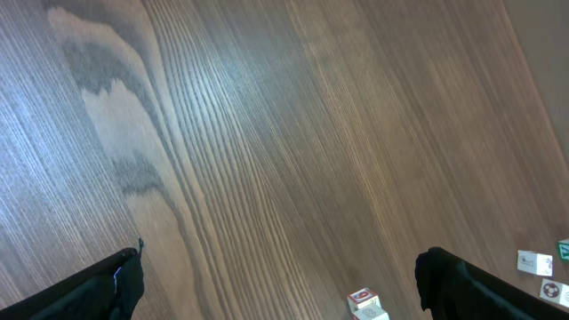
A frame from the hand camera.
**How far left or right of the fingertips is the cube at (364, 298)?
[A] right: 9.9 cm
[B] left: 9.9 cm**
[A]

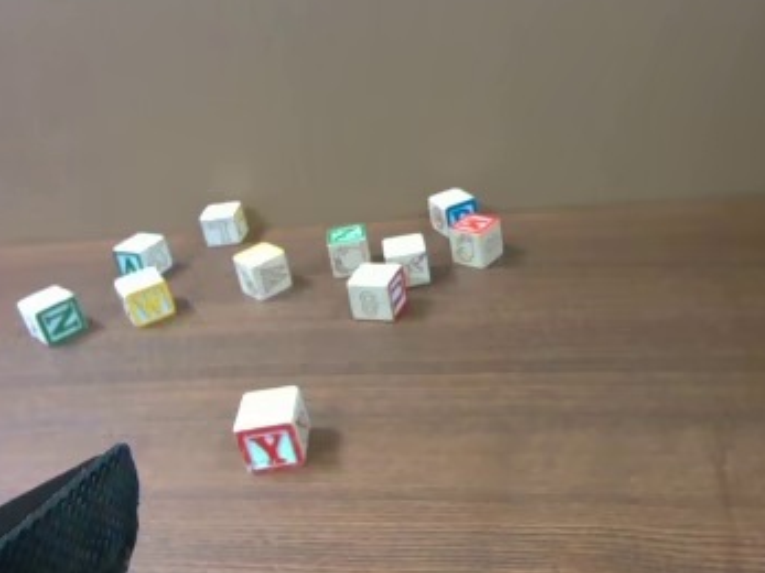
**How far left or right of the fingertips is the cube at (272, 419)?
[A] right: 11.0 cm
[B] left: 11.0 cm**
[B]

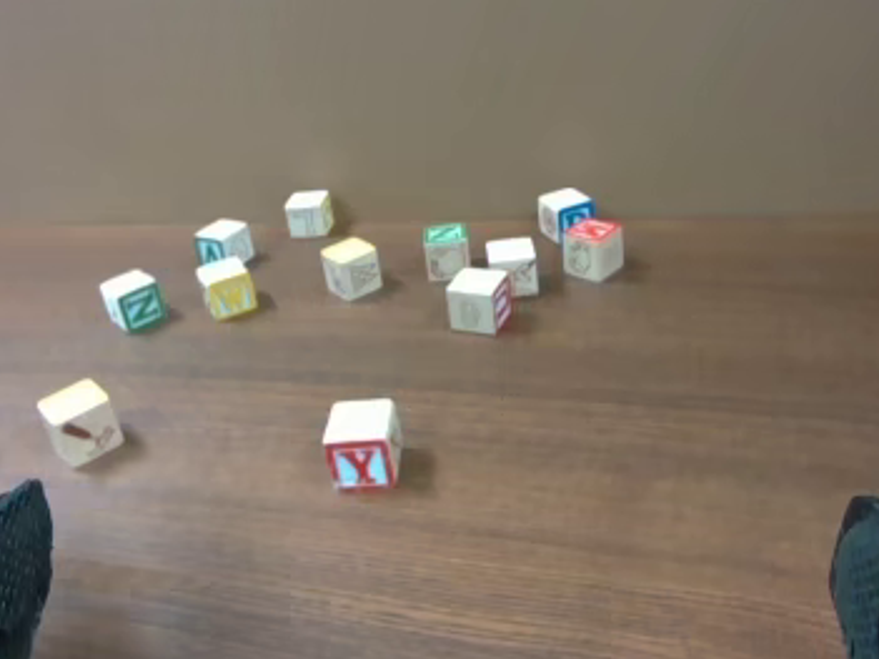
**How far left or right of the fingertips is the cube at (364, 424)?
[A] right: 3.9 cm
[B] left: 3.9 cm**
[B]

